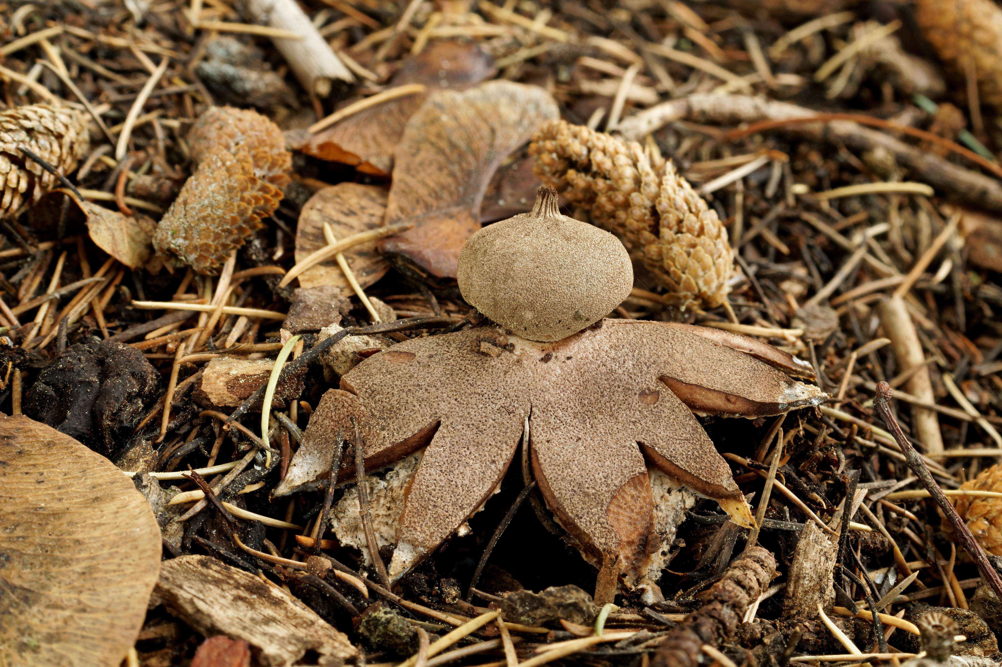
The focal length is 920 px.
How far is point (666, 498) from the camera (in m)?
0.098
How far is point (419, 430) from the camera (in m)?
0.094
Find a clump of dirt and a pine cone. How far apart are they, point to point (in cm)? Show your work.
Clump of dirt: pixel (94, 394), depth ≈ 9.8 cm
Pine cone: pixel (639, 208), depth ≈ 11.5 cm
Difference in the image plane ≈ 6.4 cm
Depth difference = 11.5 − 9.8 = 1.7 cm
Straight-line distance = √(difference in the image plane² + depth difference²) = √(6.4² + 1.7²) = 6.6 cm
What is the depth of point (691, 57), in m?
0.170
